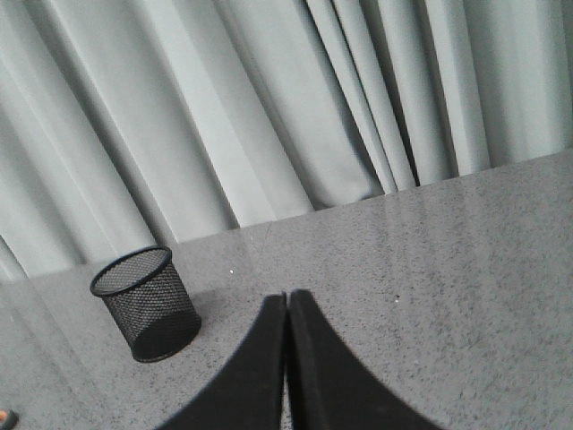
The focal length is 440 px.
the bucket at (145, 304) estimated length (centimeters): 12.4
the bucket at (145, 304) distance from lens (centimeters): 44.7
